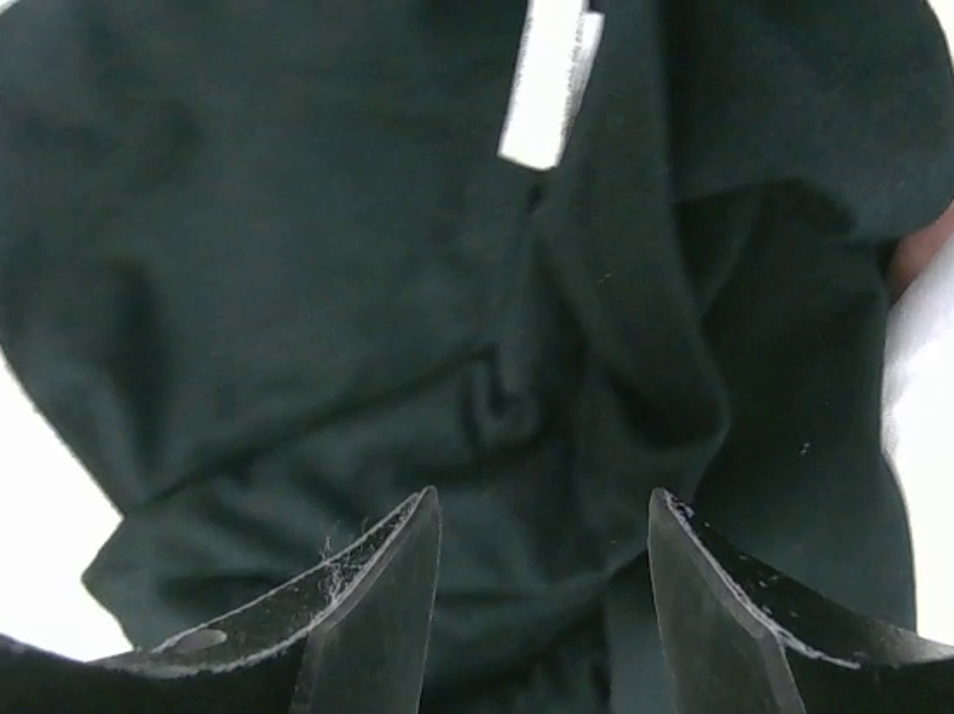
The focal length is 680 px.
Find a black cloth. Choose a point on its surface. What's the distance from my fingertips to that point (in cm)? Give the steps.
Where the fingertips would meet: pixel (543, 512), depth: about 14.9 cm
Black cloth: pixel (290, 304), depth: about 18.9 cm
Ahead = object depth - fingertip depth = 18.9 - 14.9 = 4.0 cm
Right of the fingertips: about -7.1 cm
Down from the fingertips: about -5.2 cm
Total distance = sqrt(ahead^2 + right^2 + down^2) = sqrt(4.0^2 + (-7.1)^2 + (-5.2)^2) = 9.7 cm
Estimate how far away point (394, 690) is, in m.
0.102
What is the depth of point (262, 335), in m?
0.191
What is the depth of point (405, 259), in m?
0.186
